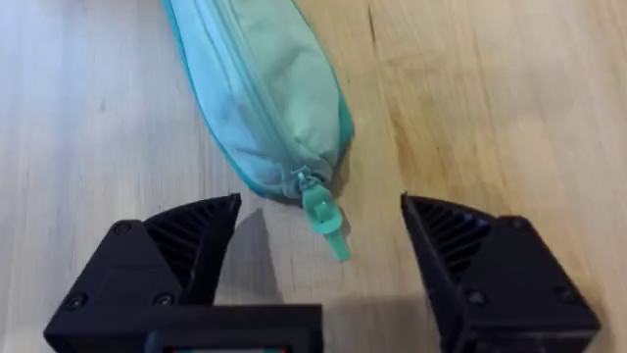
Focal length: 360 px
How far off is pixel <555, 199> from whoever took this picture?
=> 21.2cm, roughly.
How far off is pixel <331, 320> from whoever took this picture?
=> 21.7cm, roughly.
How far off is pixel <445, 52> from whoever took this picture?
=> 24.3cm, roughly.
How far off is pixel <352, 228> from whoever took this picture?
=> 22.6cm, roughly.
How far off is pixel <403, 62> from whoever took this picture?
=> 24.6cm, roughly.
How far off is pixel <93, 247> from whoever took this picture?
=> 25.2cm, roughly.
